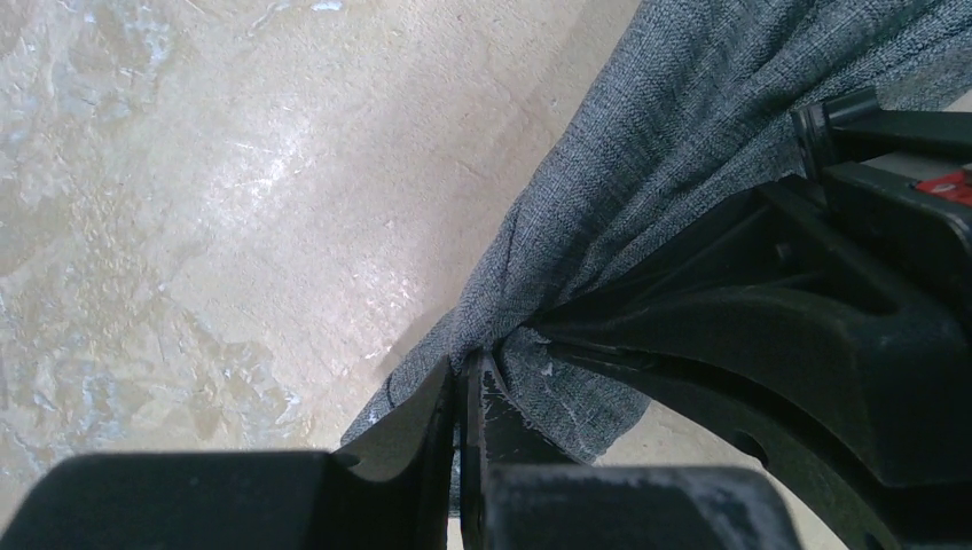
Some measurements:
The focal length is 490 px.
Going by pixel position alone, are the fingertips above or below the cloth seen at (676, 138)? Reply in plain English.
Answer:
In the picture, the fingertips are below the cloth seen at (676, 138).
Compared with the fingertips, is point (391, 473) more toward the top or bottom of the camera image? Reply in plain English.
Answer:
Point (391, 473) is nearer the bottom of the camera image than the fingertips.
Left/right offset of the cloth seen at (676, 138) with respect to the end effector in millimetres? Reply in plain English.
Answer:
With respect to the gripper tips, the lateral displacement of the cloth seen at (676, 138) is 62 mm right.
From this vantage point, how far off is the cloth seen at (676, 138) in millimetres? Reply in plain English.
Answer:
From the lens, the cloth seen at (676, 138) is about 144 mm away.
